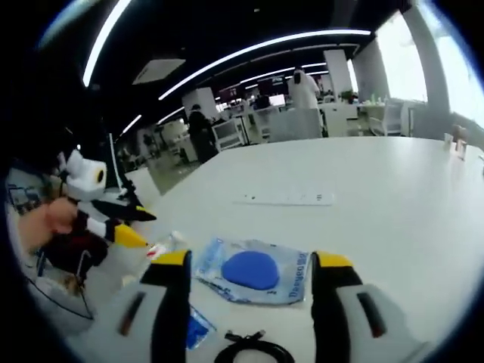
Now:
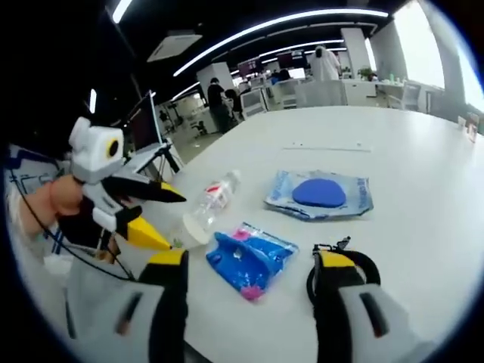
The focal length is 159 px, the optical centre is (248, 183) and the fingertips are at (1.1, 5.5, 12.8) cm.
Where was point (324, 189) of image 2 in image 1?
[256, 266]
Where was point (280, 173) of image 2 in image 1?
[214, 241]
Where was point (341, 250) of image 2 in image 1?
[254, 341]
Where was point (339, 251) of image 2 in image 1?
[252, 342]
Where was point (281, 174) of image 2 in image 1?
[216, 242]
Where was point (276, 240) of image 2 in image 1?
[198, 316]
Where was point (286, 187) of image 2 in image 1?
[217, 259]
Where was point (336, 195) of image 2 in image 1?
[268, 276]
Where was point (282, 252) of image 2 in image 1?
[201, 329]
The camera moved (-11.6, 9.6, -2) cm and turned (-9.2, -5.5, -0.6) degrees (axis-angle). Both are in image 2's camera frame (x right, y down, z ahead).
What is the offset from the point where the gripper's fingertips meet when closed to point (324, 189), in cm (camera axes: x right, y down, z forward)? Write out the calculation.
Match in image 1: (256, 266)
Lens distortion: too large to triangulate
Depth by eye ≈ 29.9 cm
Right of the camera ≈ 15.6 cm
Down from the camera ≈ 1.1 cm
Offset = (right, down, depth) - fingertips = (15.6, 1.1, 29.9) - (1.1, 5.5, 12.8) = (14.5, -4.4, 17.1) cm
Is that point where the fingertips would close? no
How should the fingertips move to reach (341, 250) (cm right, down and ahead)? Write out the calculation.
Match in image 1: (254, 341)
Lens distortion: too large to triangulate
Depth by eye ≈ 18.9 cm
Right of the camera ≈ 13.6 cm
Down from the camera ≈ 9.8 cm
Offset = (right, down, depth) - fingertips = (13.6, 9.8, 18.9) - (1.1, 5.5, 12.8) = (12.5, 4.3, 6.1) cm
Is that point where the fingertips would close? no
